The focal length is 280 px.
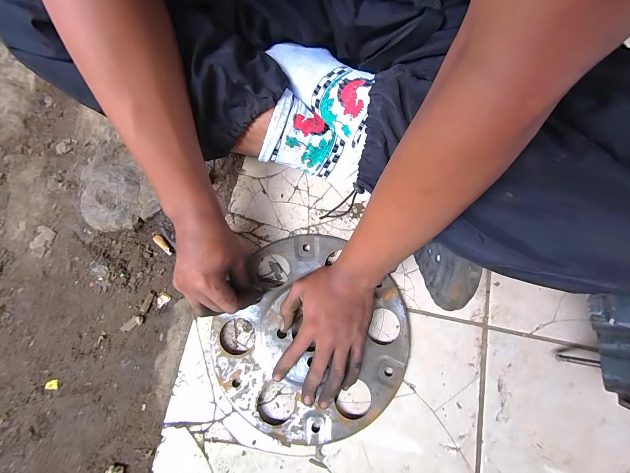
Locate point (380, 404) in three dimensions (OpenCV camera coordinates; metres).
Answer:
(0.084, 0.214, 0.352)

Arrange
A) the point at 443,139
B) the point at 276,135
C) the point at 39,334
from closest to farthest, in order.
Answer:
the point at 443,139, the point at 276,135, the point at 39,334

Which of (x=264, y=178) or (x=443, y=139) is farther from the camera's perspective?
(x=264, y=178)

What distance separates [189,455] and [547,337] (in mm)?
501

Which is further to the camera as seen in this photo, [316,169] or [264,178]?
[264,178]

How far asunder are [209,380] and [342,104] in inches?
15.34

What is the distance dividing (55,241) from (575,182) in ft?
1.936

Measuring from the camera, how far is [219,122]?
0.316 m

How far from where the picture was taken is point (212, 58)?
0.275 meters

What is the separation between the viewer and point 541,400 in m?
0.358

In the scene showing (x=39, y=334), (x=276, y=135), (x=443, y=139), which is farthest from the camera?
(x=39, y=334)

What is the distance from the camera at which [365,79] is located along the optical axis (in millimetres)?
319

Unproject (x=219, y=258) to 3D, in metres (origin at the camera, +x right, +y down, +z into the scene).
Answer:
(-0.107, 0.025, 0.310)

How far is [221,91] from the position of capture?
29.1 centimetres

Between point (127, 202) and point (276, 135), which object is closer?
point (276, 135)

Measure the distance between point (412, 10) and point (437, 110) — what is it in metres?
0.238

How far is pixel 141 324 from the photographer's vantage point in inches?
15.04

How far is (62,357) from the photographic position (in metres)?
0.371

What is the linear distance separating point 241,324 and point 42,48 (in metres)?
0.355

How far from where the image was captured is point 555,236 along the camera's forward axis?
0.203 meters

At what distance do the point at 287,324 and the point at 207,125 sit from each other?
254 mm

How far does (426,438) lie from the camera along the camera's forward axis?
349mm

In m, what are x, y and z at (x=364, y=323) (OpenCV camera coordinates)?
(0.063, 0.111, 0.350)
